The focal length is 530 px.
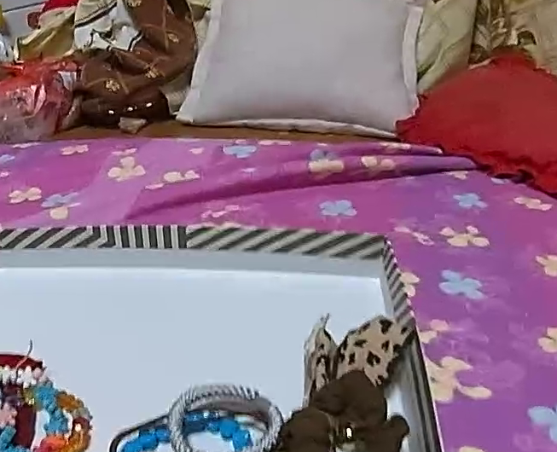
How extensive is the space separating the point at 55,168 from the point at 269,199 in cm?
29.9

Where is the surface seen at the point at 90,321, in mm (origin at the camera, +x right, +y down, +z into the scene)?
(-125, 62, 328)

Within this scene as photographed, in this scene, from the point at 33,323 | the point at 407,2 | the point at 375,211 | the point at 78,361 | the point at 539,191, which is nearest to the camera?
the point at 78,361

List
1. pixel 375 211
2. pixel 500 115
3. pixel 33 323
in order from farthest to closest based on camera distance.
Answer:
pixel 500 115 > pixel 375 211 > pixel 33 323

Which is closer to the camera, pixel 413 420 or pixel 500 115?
pixel 413 420

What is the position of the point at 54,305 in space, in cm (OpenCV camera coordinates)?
(-16.0, 5.3, 34.5)

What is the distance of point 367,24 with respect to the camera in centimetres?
92.2

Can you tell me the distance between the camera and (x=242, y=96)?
0.883m

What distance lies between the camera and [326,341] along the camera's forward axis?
0.276 metres

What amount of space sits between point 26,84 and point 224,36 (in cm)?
38.2

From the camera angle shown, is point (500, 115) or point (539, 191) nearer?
point (539, 191)

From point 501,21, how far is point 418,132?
0.346 meters

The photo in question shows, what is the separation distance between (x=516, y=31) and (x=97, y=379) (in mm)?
947

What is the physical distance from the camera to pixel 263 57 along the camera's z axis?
2.940 ft

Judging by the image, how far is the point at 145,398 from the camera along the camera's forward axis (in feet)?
0.876

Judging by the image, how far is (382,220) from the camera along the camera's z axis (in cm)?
48.5

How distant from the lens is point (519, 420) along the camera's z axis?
0.261m

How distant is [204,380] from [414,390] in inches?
4.58

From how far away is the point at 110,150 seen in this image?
0.671 metres

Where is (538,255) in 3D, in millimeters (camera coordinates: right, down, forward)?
(241, 16, 441)

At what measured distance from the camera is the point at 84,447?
0.231 metres
